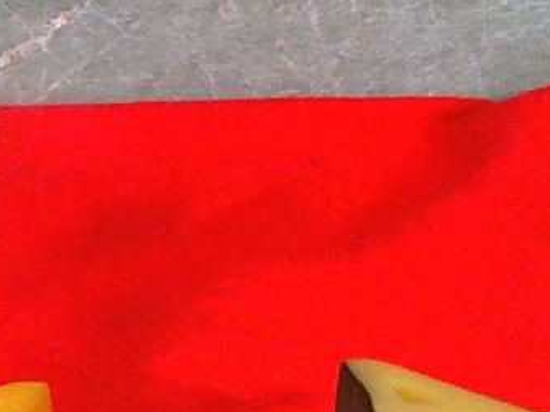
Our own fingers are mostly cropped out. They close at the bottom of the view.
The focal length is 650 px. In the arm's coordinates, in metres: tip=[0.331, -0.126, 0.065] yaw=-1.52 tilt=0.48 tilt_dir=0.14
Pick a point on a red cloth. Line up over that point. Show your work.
Red cloth: pixel (183, 263)
Where the gripper would land: (204, 322)
Offset right in the picture: about -0.004 m
Offset up in the picture: about 0.012 m
Picture right, in the arm's axes = (cos(yaw), sin(yaw)) = (cos(-1.52), sin(-1.52)) = (0.051, -0.999)
Picture up, in the arm's axes = (-sin(yaw), cos(yaw)) = (0.999, 0.051)
Move = offset right * picture right + offset up * picture up = -0.004 * (0.051, -0.999) + 0.012 * (0.999, 0.051) = (0.012, 0.005) m
New position = tip + move = (0.331, -0.126) + (0.012, 0.005) = (0.343, -0.121) m
Length of the move = sqrt(0.012^2 + 0.005^2) = 0.013 m
Already lined up (within 0.02 m)? 0.013 < 0.02, so yes
